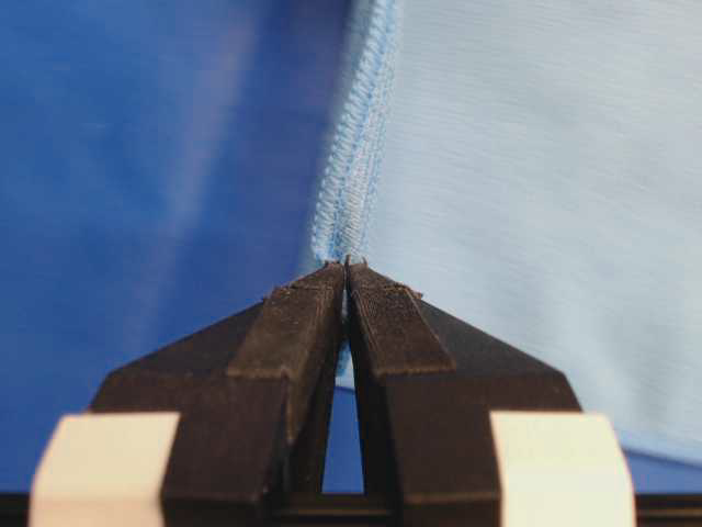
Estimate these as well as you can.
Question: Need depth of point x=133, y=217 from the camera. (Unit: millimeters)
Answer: Approximately 212 mm.

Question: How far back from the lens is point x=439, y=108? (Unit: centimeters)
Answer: Roughly 20.7 cm.

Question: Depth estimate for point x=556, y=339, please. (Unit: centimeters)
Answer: 18.8 cm or so.

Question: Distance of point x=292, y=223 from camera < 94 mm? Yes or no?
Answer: No.

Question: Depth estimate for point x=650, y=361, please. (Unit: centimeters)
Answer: It's 18.5 cm away.

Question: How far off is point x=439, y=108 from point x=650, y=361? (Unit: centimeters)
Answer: They're about 9.2 cm apart.

